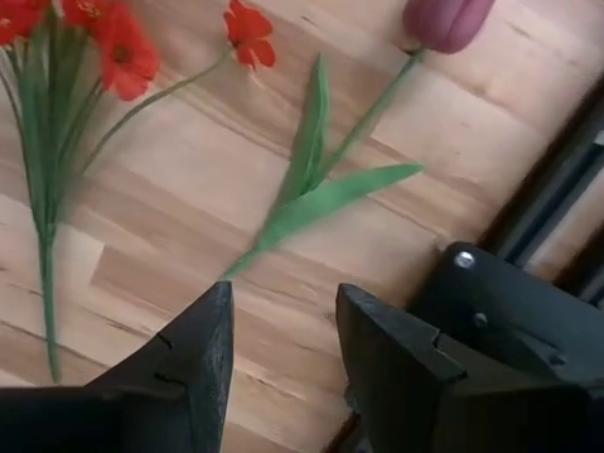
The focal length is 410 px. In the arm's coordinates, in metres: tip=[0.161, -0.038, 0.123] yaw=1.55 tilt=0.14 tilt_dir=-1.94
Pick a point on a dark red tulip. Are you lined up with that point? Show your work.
Dark red tulip: pixel (441, 20)
Where the gripper would land: (300, 192)
Error right in the image ~ 0.059 m
Error up in the image ~ 0.083 m
Image right, in the arm's axes = (cos(yaw), sin(yaw)) = (cos(1.55), sin(1.55)) = (0.021, 1.000)
Image up, in the arm's axes = (-sin(yaw), cos(yaw)) = (-1.000, 0.021)
Move = error right * image right + error up * image up = 0.059 * (0.021, 1.000) + 0.083 * (-1.000, 0.021) = (-0.082, 0.061) m
Target = tip + move = (0.161, -0.038) + (-0.082, 0.061) = (0.079, 0.023) m
Distance to move = sqrt((-0.082)**2 + 0.061**2) = 0.102 m
Lined up (within 0.02 m)? 0.102 >= 0.02, so no
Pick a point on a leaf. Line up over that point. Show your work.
Leaf: pixel (310, 138)
Where the gripper would land: (300, 192)
Error right in the image ~ 0.004 m
Error up in the image ~ 0.029 m
Image right, in the arm's axes = (cos(yaw), sin(yaw)) = (cos(1.55), sin(1.55)) = (0.021, 1.000)
Image up, in the arm's axes = (-sin(yaw), cos(yaw)) = (-1.000, 0.021)
Move = error right * image right + error up * image up = 0.004 * (0.021, 1.000) + 0.029 * (-1.000, 0.021) = (-0.029, 0.005) m
Target = tip + move = (0.161, -0.038) + (-0.029, 0.005) = (0.132, -0.033) m
Distance to move = sqrt((-0.029)**2 + 0.005**2) = 0.029 m
Lined up before the move (within 0.02 m)? 0.029 >= 0.02, so no
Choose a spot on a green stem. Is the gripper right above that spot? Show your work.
Green stem: pixel (383, 101)
Where the gripper would land: (300, 192)
Error right in the image ~ 0.043 m
Error up in the image ~ 0.049 m
Image right, in the arm's axes = (cos(yaw), sin(yaw)) = (cos(1.55), sin(1.55)) = (0.021, 1.000)
Image up, in the arm's axes = (-sin(yaw), cos(yaw)) = (-1.000, 0.021)
Move = error right * image right + error up * image up = 0.043 * (0.021, 1.000) + 0.049 * (-1.000, 0.021) = (-0.048, 0.044) m
Target = tip + move = (0.161, -0.038) + (-0.048, 0.044) = (0.113, 0.006) m
Distance to move = sqrt((-0.048)**2 + 0.044**2) = 0.065 m
Lined up (within 0.02 m)? 0.065 >= 0.02, so no
